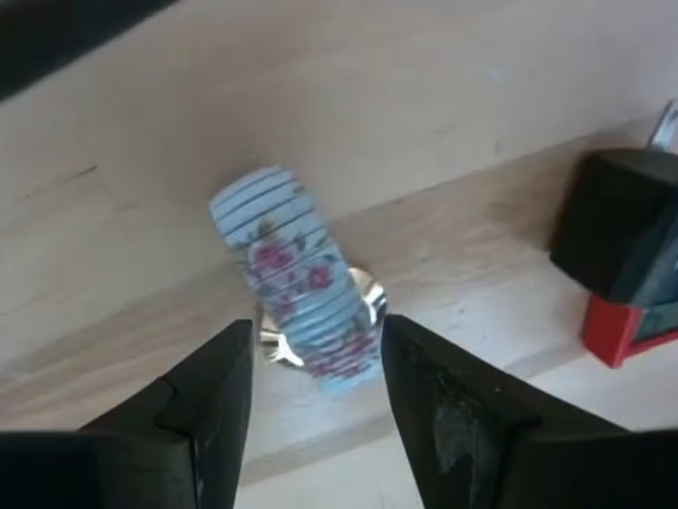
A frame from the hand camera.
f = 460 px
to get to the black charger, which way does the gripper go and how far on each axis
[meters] 0.090 m to the right, 0.021 m up, 0.025 m forward
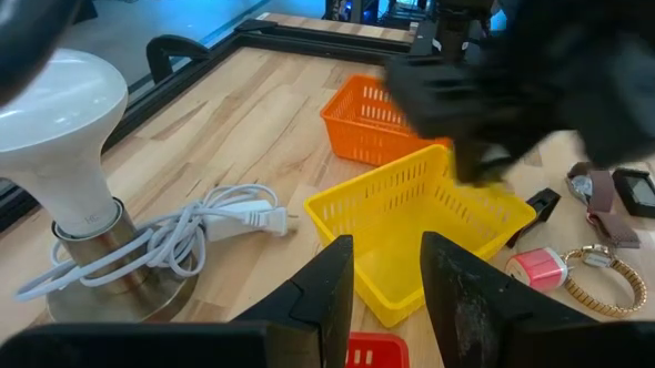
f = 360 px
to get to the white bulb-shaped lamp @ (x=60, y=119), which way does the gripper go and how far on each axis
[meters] 0.145 m to the left, 0.030 m up, 0.065 m forward
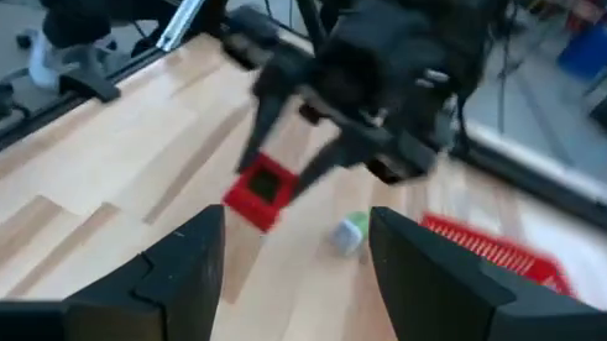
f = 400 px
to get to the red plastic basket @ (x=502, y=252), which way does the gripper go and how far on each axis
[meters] 0.227 m to the right, 0.173 m down, 0.240 m forward
